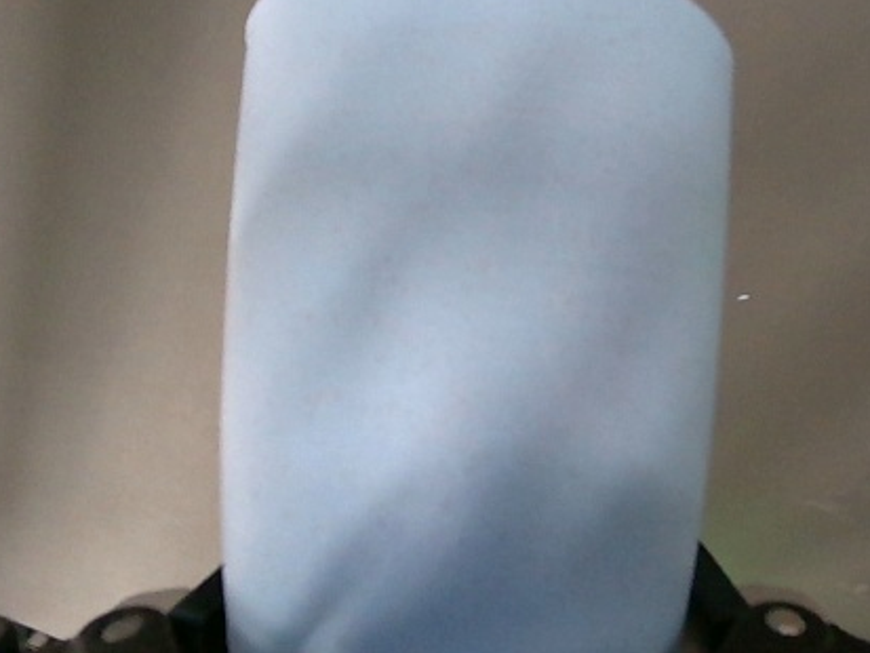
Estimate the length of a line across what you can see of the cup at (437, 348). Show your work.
Physical size: about 6.3 cm
Edge pixels: (226, 338), (714, 363)
Size in pixels = sqrt((714 - 226)^2 + (363 - 338)^2) = 489 px
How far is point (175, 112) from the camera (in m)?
0.603
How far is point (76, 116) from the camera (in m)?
0.620
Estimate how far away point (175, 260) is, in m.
0.702
